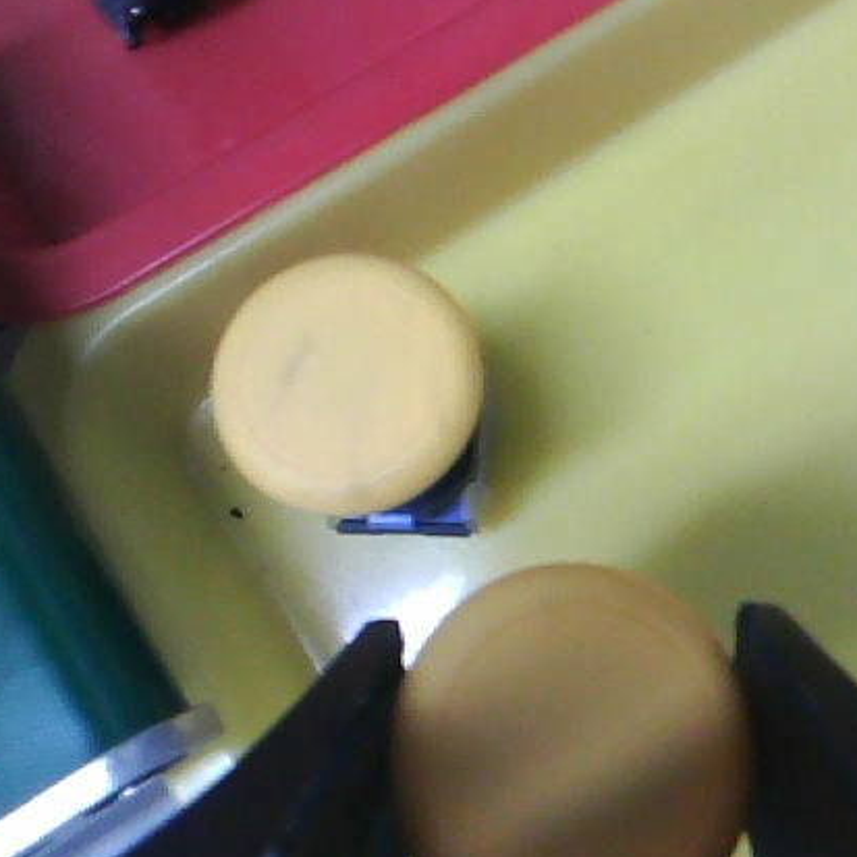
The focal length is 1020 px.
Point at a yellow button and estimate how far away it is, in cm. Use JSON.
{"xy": [349, 360], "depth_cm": 14.8}
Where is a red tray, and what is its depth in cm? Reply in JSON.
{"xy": [73, 158], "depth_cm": 23.1}
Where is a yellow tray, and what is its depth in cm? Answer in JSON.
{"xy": [833, 250], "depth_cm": 23.1}
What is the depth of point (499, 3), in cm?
20.9
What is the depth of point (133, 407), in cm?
20.5
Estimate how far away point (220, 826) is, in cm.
7.5
